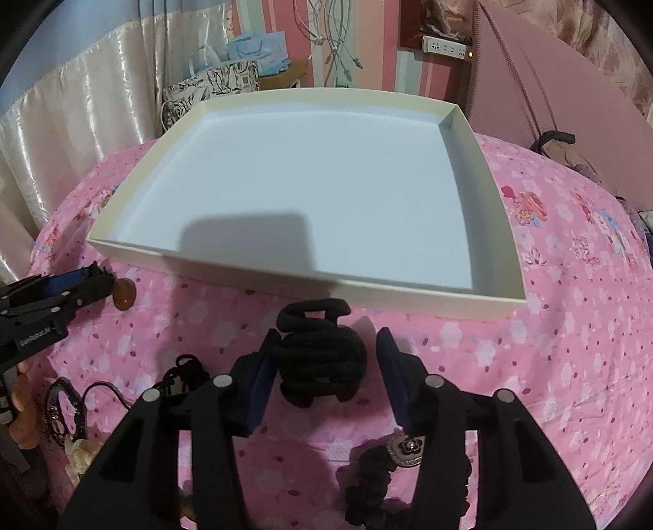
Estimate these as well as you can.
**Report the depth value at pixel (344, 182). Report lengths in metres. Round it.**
around 0.20 m

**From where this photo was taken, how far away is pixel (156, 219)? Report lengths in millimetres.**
around 192 mm

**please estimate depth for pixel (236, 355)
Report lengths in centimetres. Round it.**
around 13 cm

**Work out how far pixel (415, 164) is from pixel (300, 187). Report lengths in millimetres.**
around 106 mm

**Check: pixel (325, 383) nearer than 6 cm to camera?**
no

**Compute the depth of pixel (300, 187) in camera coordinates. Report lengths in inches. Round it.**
around 8 in

